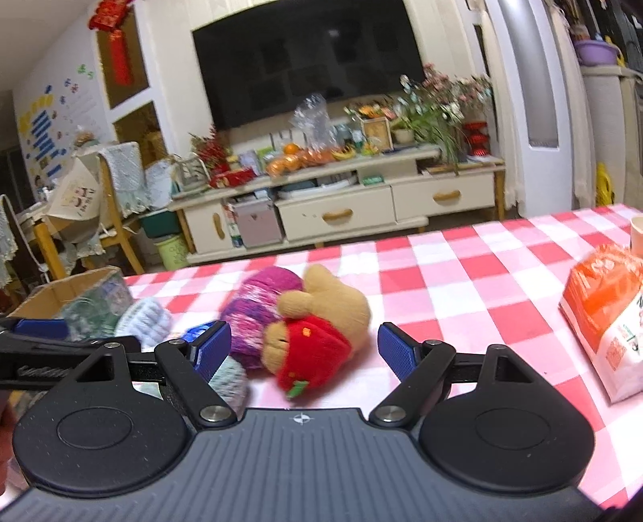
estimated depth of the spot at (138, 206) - 149.8 centimetres.
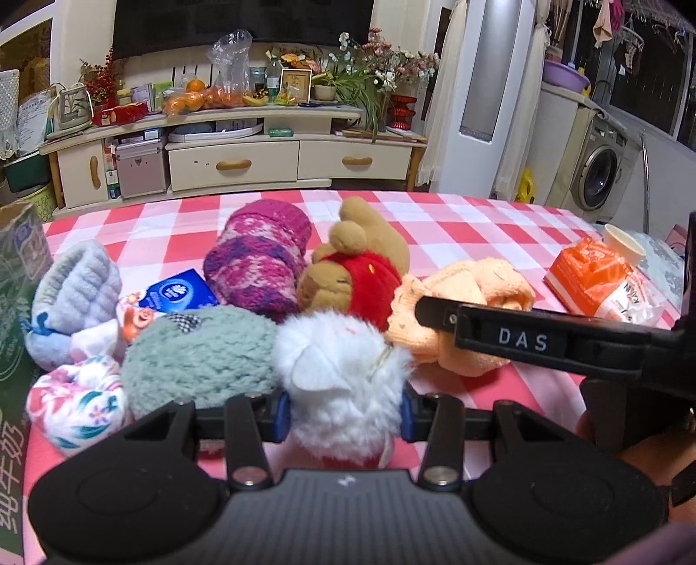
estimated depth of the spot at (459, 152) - 129.1 centimetres.
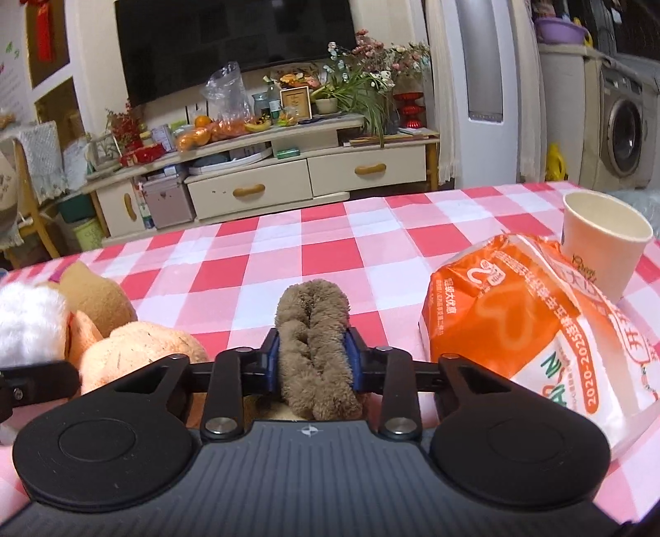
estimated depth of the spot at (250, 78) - 124.1 centimetres.
